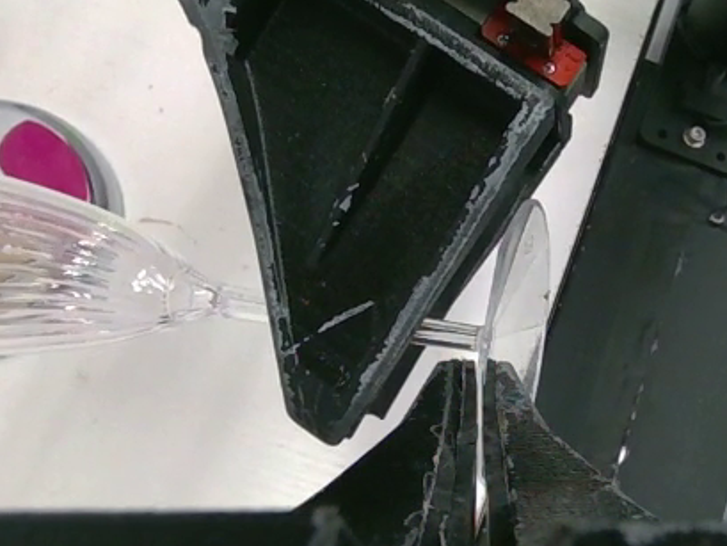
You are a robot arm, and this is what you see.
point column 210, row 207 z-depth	47.0 centimeters
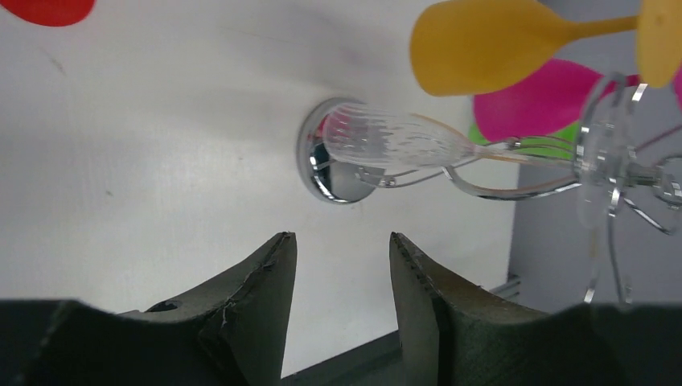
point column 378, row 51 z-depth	51.9 centimeters
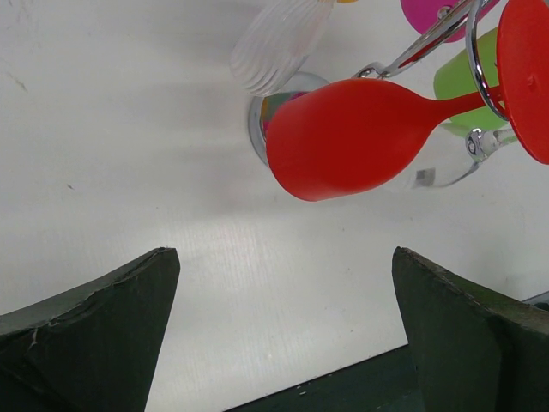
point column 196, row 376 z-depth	41.2 centimeters
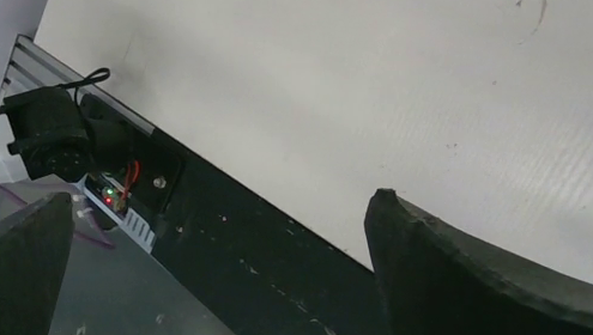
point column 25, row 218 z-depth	10.9 centimeters
